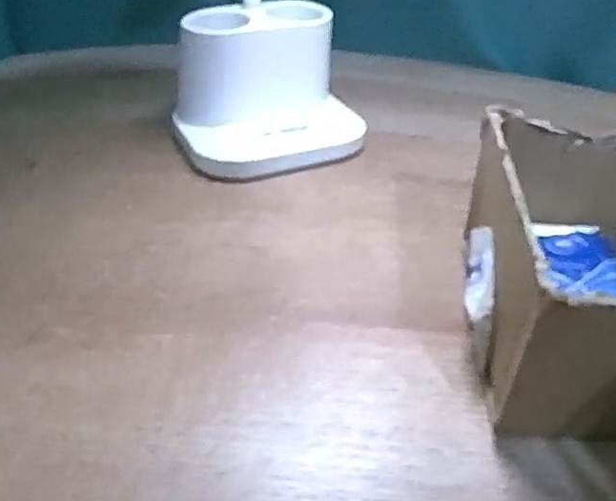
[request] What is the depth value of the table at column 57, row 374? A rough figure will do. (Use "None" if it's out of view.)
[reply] The depth is 21 cm.
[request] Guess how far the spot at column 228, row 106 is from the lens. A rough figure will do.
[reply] About 33 cm from the camera.
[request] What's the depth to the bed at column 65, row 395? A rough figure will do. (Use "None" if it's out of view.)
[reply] None
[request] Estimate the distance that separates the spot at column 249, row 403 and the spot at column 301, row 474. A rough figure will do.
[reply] The distance is about 3 cm.
